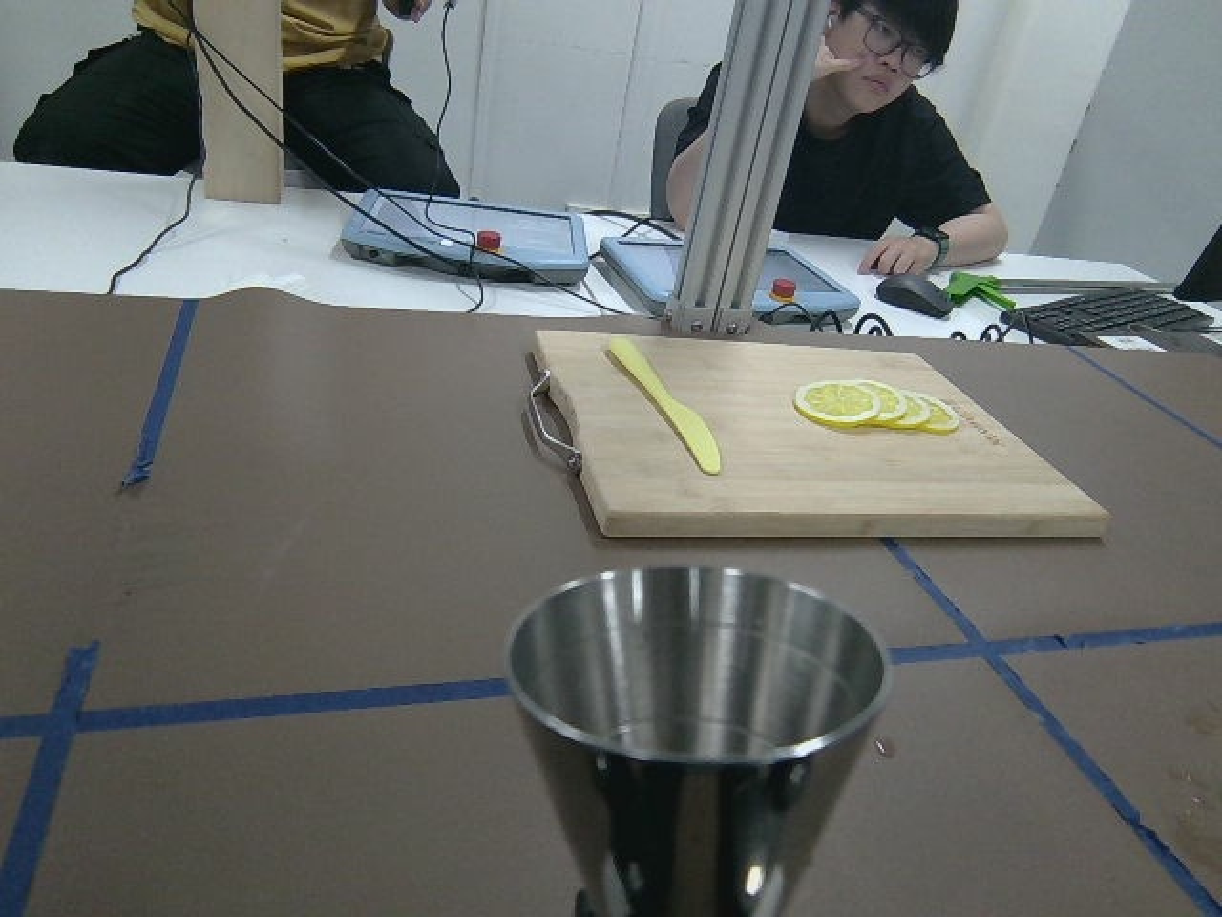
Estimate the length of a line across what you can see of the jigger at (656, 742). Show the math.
Physical span ≈ 4.2 cm
Edge pixels: (529, 742), (862, 742)
Apparent span = 862 - 529 = 333 px
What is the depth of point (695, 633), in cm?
14.4
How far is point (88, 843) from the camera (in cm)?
28.0
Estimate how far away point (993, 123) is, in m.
2.434
